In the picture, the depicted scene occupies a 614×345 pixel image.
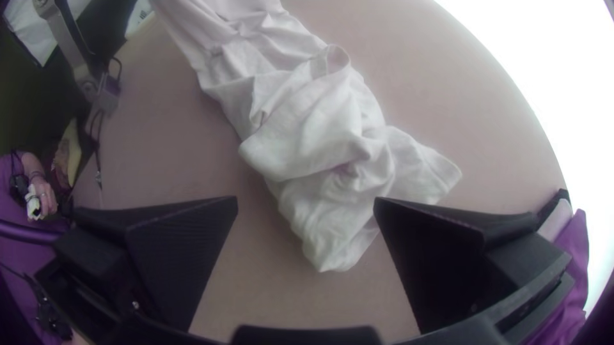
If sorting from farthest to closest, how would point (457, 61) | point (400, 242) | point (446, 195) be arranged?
1. point (457, 61)
2. point (446, 195)
3. point (400, 242)

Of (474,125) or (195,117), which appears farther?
(195,117)

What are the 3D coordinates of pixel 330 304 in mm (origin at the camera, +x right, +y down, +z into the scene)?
(25, 170, 190)

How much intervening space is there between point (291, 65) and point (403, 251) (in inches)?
9.64

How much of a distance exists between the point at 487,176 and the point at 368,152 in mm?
176

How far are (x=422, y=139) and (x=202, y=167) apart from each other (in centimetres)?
27.1

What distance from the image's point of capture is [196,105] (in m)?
0.298

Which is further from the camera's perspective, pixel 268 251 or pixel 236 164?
pixel 236 164

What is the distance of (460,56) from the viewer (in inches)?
9.13

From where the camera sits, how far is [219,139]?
271 millimetres

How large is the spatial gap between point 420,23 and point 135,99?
546 mm

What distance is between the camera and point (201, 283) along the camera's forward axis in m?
0.071

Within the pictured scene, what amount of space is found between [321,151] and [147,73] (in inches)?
17.74

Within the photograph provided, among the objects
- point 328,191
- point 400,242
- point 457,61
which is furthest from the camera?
point 457,61

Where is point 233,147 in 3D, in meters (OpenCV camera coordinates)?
(-0.092, 0.001, 0.264)

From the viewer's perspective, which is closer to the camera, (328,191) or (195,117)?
(328,191)

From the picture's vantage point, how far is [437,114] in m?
0.221

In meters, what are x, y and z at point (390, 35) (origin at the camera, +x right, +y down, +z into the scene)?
(0.115, -0.154, 0.262)

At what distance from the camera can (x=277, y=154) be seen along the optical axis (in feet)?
0.550

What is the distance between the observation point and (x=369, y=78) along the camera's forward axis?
25.0 cm

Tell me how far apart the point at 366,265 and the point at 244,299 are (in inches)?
5.89

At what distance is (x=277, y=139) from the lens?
6.78 inches

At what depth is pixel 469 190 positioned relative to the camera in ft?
0.624
